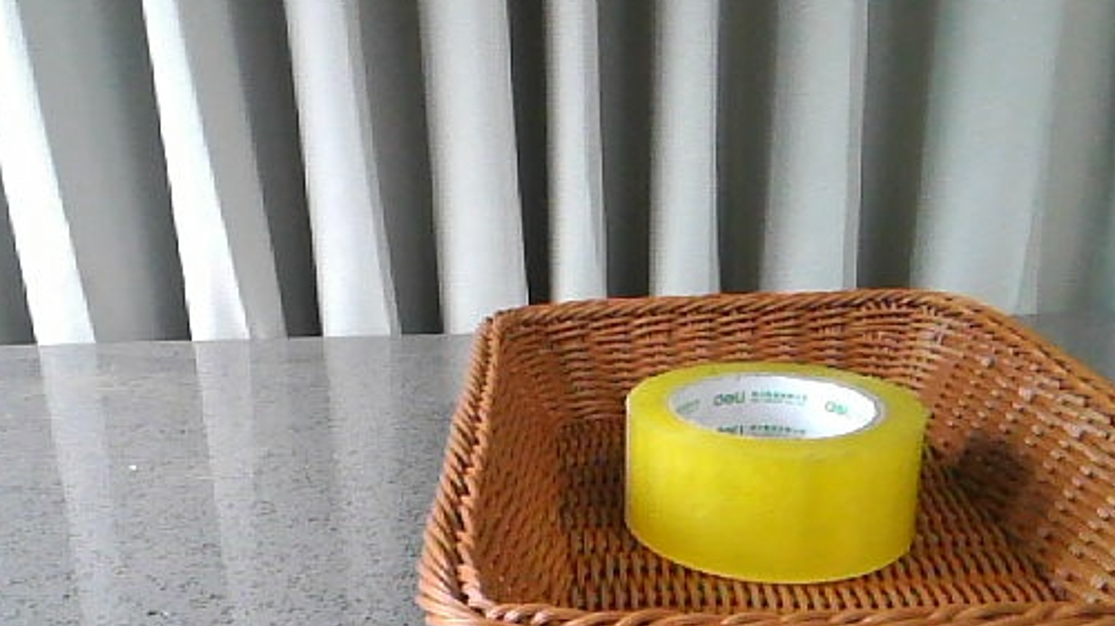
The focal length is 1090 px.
Q1. Width of the tape please. [centimeters]
A1. 10.8 centimetres

Q2. Let me know the depth of the tape. [centimeters]
A2. 37.5 centimetres

